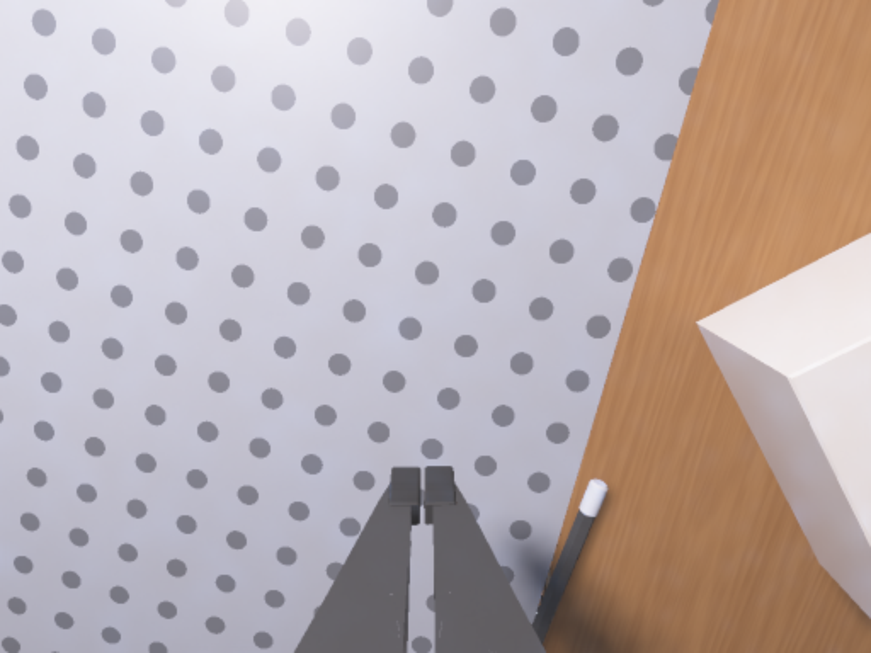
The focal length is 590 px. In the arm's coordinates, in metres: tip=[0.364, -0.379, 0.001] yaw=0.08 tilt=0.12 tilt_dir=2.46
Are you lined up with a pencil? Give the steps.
Pencil: at (569, 556)
Going straight down, the gripper lands at: (437, 399)
Gap right in the picture: about 0.054 m
Gap up in the picture: about -0.065 m
Picture right, in the arm's axes = (cos(yaw), sin(yaw)) = (cos(0.08), sin(0.08)) = (0.997, 0.080)
Picture up, in the arm's axes = (-sin(yaw), cos(yaw)) = (-0.080, 0.997)
Move = gap right * picture right + gap up * picture up = 0.054 * (0.997, 0.080) + (-0.065) * (-0.080, 0.997) = (0.059, -0.060) m
New position = tip + move = (0.364, -0.379) + (0.059, -0.060) = (0.423, -0.439) m
Distance to move = sqrt(0.059^2 + (-0.060)^2) = 0.084 m
Lined up (within 0.02 m)? 0.084 >= 0.02, so no
